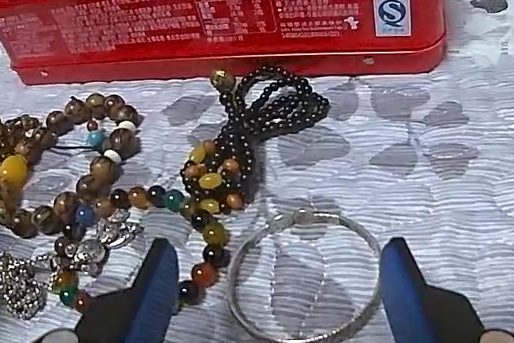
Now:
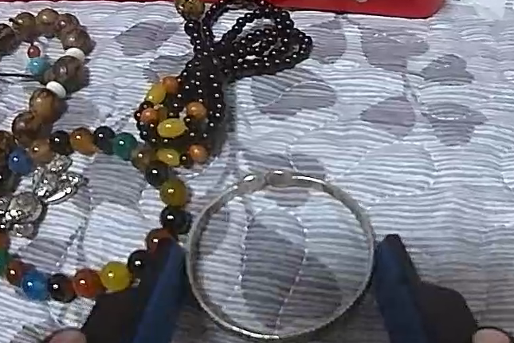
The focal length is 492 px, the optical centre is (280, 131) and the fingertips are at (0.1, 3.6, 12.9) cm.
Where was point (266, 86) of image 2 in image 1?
[290, 144]
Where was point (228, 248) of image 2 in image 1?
[260, 275]
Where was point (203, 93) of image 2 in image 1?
[236, 152]
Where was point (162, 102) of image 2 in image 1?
[202, 161]
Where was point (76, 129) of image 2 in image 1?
[132, 188]
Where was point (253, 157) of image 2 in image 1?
[279, 201]
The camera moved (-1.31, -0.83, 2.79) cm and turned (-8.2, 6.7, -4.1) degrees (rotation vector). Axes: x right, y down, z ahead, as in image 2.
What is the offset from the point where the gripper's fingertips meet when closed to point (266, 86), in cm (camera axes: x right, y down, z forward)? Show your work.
Match in image 1: (290, 144)
Lens distortion: small
Corrected for the turn = (290, 144) rotated by (8.2, -6.7, 4.1) degrees = (234, 72)
Disparity in x = 234 - 266 = -32 px
Pixels from centre = 234 - 280 = -46 px
Depth = (focal length * move right - pixels from centre * move ahead) / disparity = (492 * (-1.31) - (-46) * 2.79) / (-32) = (-644.52 - (-128.34)) / (-32) = -516.18 / (-32) = 16.1 cm
Right of the camera = (x - centre x) * depth / focal length = (266 - 280) * 16.1 / 492 = -0.5 cm
Down from the camera = (y - centre y) * depth / focal length = (86 - 131) * 16.1 / 492 = -1.5 cm
Offset = (right, down, depth) - fingertips = (-0.5, -1.5, 16.1) - (0.1, 3.6, 12.9) = (-0.6, -5.1, 3.2) cm
Between the fingers? no
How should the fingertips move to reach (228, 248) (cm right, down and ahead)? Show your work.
Match in image 1: (260, 275)
Lens distortion: small
Corrected for the turn = (260, 275) rotated by (8.2, -6.7, 4.1) degrees = (196, 199)
Disparity in y = 199 - 248 = -49 px
Pixels from centre = 199 - 131 = 68 px
Depth = (focal length * move down - pixels from centre * move ahead) / disparity = (492 * (-0.83) - 68 * 2.79) / (-49) = (-408.36 - 189.72) / (-49) = -598.08 / (-49) = 12.2 cm
Right of the camera = (x - centre x) * depth / focal length = (228 - 280) * 12.2 / 492 = -1.3 cm
Down from the camera = (y - centre y) * depth / focal length = (248 - 131) * 12.2 / 492 = 2.9 cm
Offset = (right, down, depth) - fingertips = (-1.3, 2.9, 12.2) - (0.1, 3.6, 12.9) = (-1.4, -0.7, -0.7) cm
Between the fingers? yes
